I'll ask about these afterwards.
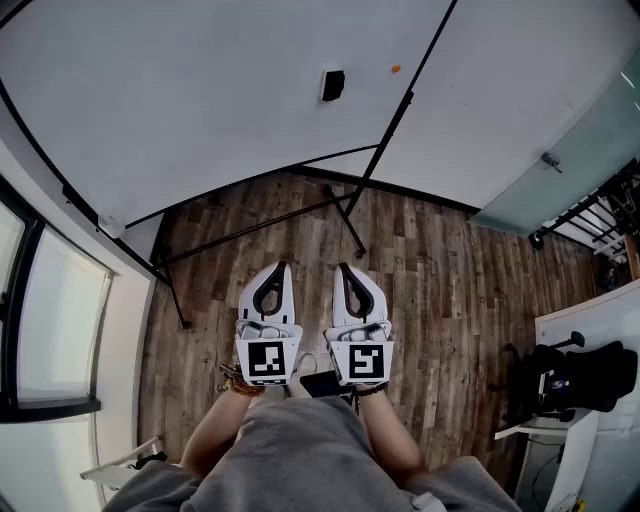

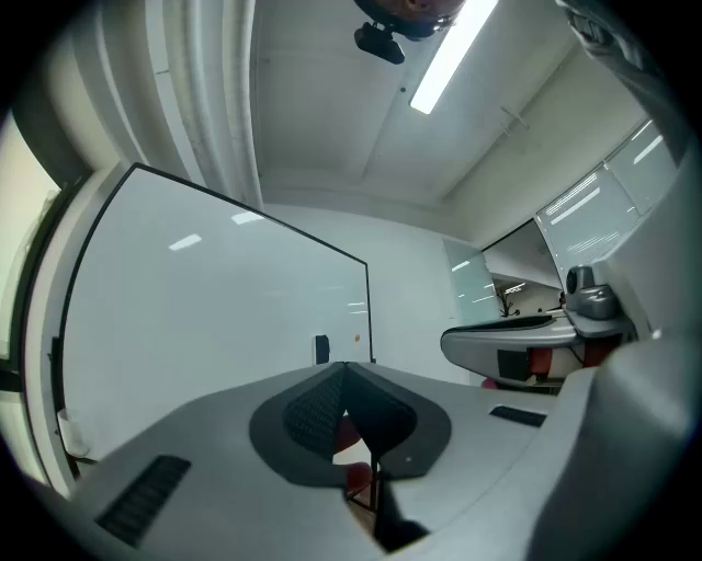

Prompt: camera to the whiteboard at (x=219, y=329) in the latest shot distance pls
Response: It's about 0.38 metres away.

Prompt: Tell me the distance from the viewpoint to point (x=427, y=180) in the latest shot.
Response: Estimated at 2.29 metres.

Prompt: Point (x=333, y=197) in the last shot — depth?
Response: 1.91 metres from the camera.

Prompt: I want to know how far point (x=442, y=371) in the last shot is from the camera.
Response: Its depth is about 1.36 metres.

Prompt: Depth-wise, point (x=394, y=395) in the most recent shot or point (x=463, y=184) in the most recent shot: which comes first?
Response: I'd say point (x=394, y=395) in the most recent shot.

